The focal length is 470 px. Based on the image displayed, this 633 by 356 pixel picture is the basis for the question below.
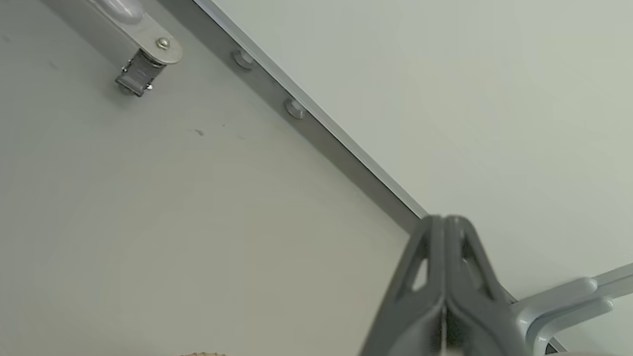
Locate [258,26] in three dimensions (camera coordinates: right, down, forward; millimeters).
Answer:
(-78, -216, 741)

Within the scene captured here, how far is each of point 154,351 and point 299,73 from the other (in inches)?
17.27

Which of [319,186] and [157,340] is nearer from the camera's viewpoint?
[157,340]

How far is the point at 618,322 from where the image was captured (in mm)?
824

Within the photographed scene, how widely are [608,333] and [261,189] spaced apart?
0.754 m

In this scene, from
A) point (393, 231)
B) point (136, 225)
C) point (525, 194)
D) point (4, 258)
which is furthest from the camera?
point (393, 231)

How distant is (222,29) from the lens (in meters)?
0.845

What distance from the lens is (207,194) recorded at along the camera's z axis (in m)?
0.685

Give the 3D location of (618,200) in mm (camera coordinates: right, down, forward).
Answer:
(488, 29, 681)

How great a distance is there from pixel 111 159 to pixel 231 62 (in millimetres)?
297

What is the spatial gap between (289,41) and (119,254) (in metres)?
0.374

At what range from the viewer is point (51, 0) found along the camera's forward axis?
693 mm

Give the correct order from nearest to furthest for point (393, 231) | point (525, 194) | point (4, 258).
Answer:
1. point (4, 258)
2. point (525, 194)
3. point (393, 231)

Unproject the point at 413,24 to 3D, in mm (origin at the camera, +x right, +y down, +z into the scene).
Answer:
(133, -210, 657)

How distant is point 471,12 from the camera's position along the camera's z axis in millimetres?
618

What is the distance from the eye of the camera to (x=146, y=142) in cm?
67.2

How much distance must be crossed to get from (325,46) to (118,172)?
32.3cm

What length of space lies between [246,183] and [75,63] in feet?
0.819

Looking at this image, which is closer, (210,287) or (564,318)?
(210,287)

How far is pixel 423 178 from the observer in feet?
2.594

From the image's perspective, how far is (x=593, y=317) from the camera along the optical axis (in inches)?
32.90

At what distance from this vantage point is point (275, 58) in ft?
2.490

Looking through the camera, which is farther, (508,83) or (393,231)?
(393,231)
